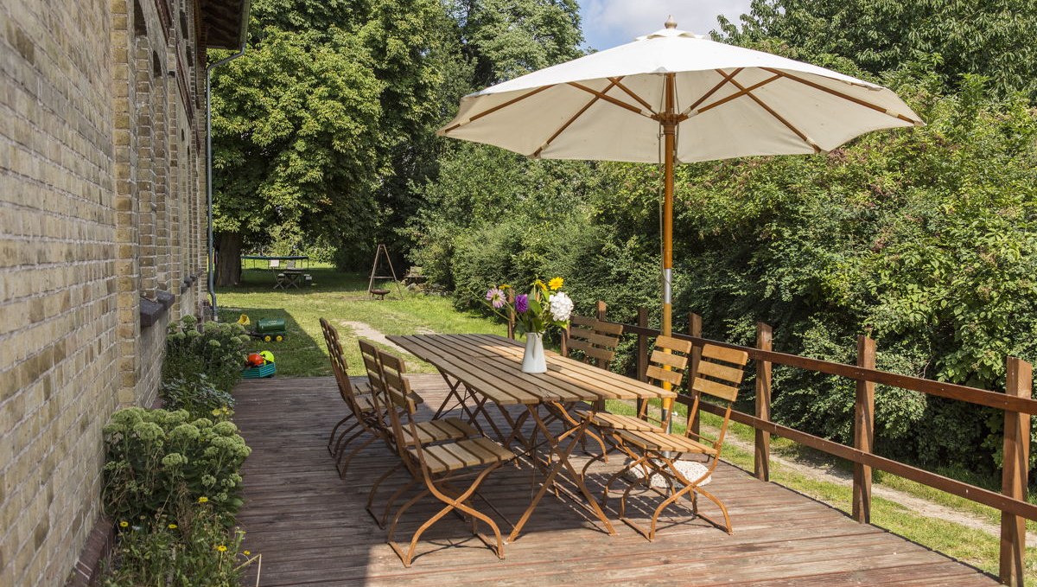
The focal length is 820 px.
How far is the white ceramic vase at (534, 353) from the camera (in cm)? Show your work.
Edges: (534, 332), (533, 374)
Real size ≈ 26.3 cm
Size in pixels = √((534 - 533)² + (374 - 332)²) = 42 px
Distance = focal length · real size / size in pixels = 820 · 26.3 / 42 = 513.5 cm
